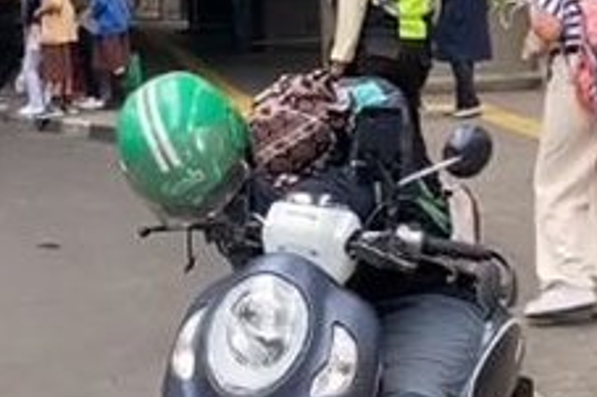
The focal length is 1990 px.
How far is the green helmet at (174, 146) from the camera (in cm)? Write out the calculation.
Opposite edges: (181, 70), (181, 221)
Physical size ≈ 31.5 cm
Size in the image = 221 - 70 = 151 px
Distance from the camera = focal length × physical size / size in the image = 1990 × 31.5 / 151 = 415.1 cm
